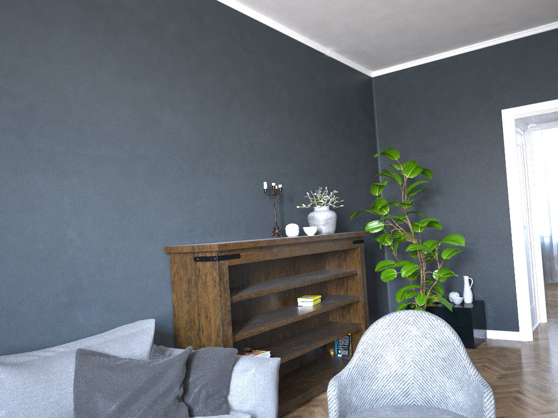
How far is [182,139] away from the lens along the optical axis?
3181 millimetres

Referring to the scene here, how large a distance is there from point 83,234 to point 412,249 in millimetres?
2623

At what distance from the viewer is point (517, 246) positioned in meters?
4.72

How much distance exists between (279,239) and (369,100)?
2.99 meters

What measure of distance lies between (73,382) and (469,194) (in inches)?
166

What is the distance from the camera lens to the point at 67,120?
2.54 metres

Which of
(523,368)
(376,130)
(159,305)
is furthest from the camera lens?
(376,130)

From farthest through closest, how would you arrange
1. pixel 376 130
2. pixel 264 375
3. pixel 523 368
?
1. pixel 376 130
2. pixel 523 368
3. pixel 264 375

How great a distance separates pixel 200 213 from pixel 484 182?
312 centimetres

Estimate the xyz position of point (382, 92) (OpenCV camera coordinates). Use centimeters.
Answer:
(119, -143, 557)

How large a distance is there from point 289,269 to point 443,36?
108 inches

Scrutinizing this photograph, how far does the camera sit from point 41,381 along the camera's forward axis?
195 centimetres

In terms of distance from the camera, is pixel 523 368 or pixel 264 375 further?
pixel 523 368

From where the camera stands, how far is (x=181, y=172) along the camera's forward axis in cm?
315

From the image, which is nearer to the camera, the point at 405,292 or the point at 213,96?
the point at 213,96

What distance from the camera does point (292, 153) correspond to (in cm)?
420

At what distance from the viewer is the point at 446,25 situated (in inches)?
174

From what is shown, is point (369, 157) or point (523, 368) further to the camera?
point (369, 157)

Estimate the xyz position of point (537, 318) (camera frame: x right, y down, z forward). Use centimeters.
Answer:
(289, 114, 540)

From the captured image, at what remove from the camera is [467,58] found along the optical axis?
5009mm

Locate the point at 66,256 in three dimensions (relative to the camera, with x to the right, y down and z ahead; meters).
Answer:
(-1.09, 0.20, 2.48)

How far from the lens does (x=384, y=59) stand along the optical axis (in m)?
5.22

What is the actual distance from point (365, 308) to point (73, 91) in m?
2.85
